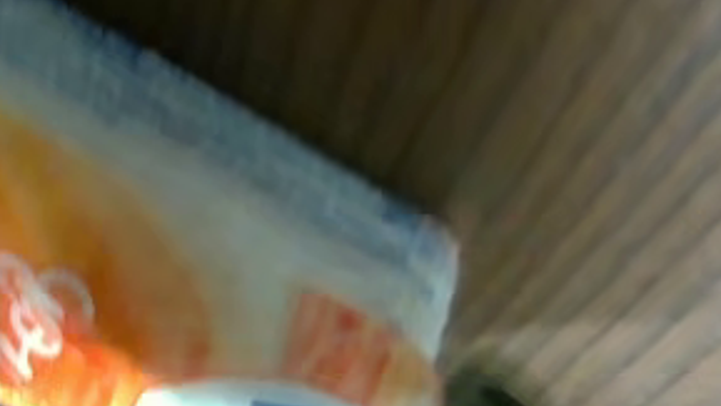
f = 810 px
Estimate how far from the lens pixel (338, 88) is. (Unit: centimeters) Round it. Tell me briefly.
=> 9 centimeters from the camera.
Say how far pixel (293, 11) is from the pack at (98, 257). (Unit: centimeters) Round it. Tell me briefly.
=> Straight line: 3 centimeters.
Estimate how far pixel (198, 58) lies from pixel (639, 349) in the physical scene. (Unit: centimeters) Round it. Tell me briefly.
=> Roughly 6 centimeters in a straight line.
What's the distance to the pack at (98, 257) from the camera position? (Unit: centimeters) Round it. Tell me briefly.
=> Somewhere near 8 centimeters.
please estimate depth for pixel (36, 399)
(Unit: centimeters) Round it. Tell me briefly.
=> 9 centimeters from the camera.
